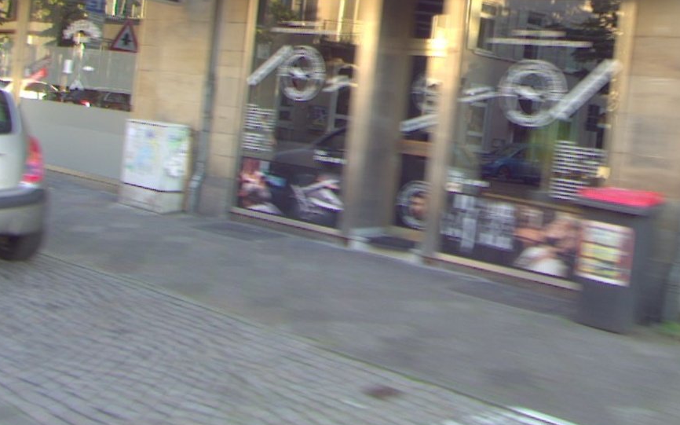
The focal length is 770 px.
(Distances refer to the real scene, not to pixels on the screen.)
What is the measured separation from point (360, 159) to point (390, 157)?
51 cm

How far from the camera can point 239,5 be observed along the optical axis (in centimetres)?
949

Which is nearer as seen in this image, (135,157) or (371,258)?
(371,258)

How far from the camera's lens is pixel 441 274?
7540 millimetres

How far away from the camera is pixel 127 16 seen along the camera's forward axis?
14.9 meters

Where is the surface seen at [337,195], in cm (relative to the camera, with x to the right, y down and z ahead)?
(-1, -18, 855)

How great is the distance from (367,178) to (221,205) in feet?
6.90

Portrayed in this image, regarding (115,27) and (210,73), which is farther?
(115,27)

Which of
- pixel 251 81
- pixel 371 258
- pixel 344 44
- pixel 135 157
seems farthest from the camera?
pixel 344 44

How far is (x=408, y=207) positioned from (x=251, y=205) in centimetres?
197

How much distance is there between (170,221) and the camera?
31.1 ft

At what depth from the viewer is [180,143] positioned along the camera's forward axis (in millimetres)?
9817

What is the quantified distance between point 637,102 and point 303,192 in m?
3.94

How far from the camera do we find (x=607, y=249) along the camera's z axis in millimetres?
5750

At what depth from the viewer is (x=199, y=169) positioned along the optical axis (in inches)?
389

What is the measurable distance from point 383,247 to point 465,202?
104cm

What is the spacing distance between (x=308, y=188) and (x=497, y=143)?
598cm

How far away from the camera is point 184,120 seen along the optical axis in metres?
10.0

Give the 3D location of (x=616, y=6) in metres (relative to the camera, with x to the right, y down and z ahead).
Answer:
(2.48, -1.78, 6.64)

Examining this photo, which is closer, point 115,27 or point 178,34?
point 178,34

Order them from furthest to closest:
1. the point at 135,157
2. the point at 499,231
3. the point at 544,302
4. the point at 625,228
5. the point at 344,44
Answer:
the point at 344,44 > the point at 135,157 > the point at 499,231 > the point at 544,302 > the point at 625,228

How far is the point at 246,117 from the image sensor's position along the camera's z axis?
9493 mm

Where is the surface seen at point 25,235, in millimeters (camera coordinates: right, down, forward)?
(-2432, 156, 6585)
